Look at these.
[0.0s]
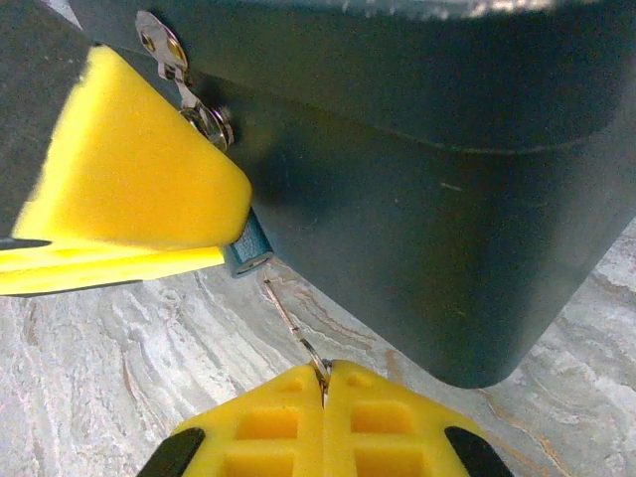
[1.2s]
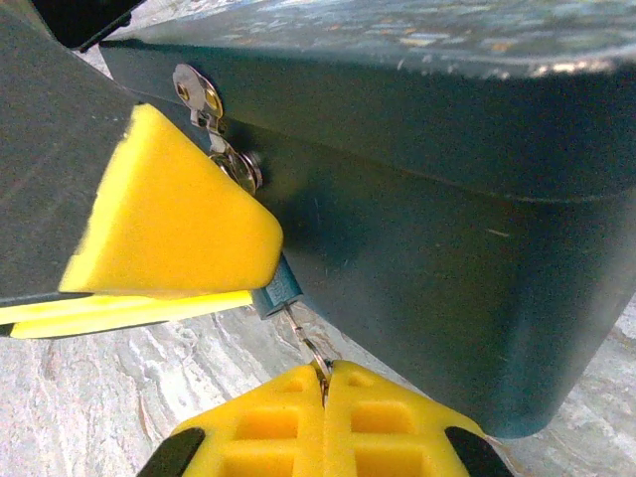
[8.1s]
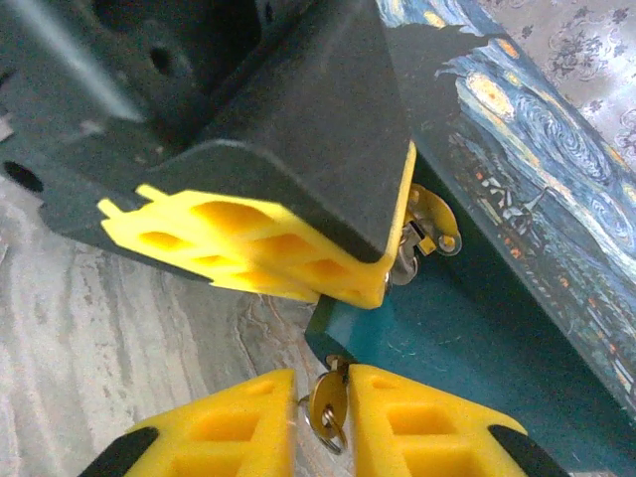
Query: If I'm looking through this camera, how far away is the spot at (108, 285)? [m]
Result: 0.121 m
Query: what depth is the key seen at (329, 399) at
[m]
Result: 0.089 m
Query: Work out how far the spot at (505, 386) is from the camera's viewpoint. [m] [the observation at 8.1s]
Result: 0.109 m
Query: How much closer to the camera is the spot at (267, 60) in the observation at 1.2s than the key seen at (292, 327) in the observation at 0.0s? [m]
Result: 0.098 m
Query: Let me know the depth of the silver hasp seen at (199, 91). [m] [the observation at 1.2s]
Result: 0.090 m
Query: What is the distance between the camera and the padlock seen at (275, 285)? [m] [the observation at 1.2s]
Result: 0.091 m
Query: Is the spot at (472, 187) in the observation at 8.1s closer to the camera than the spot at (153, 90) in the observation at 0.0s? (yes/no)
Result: no
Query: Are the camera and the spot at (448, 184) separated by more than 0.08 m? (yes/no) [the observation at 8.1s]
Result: yes
